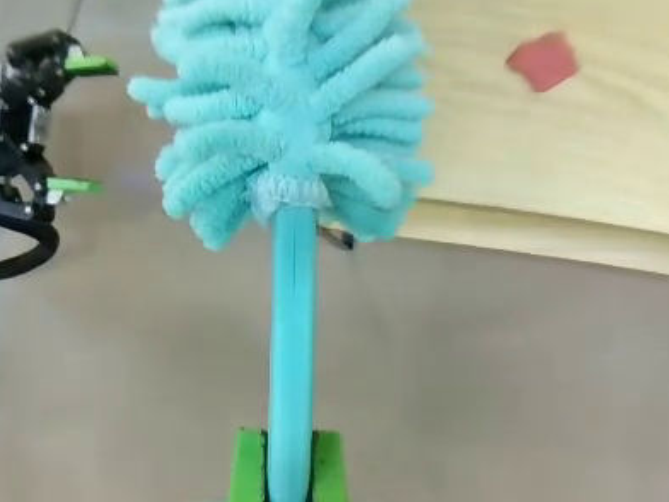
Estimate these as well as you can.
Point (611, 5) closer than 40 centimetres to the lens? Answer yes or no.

Yes

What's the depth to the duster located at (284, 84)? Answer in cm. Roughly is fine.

Roughly 13 centimetres.

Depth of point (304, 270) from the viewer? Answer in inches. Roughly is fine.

It's 5 inches away.

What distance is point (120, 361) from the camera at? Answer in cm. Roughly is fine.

It's 63 centimetres away.

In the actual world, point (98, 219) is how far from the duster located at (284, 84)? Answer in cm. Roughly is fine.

About 58 centimetres, straight-line.

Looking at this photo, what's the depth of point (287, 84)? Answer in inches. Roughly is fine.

5 inches from the camera.

